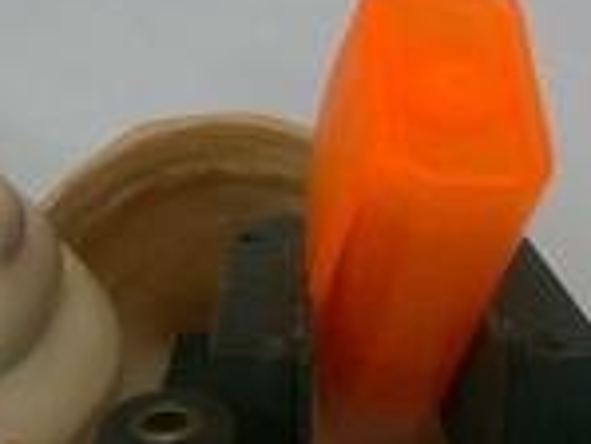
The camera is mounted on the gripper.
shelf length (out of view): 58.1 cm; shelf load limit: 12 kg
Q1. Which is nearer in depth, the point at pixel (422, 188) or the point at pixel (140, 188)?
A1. The point at pixel (422, 188).

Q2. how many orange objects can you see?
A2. there's just one orange object.

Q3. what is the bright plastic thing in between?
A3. the two dark gripper jaws

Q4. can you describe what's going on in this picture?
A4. a bright orange, see-through plastic object with a rounded rectangular end is between two dark gripper jaws. behind them is a tan, round-rimmed container, and a smooth beige rounded thing sits at the left edge. the background is a plain pale grey.

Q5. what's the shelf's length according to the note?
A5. 58.1 cm

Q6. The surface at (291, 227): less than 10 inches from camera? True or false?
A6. True.

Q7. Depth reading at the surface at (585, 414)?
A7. 3.0 inches.

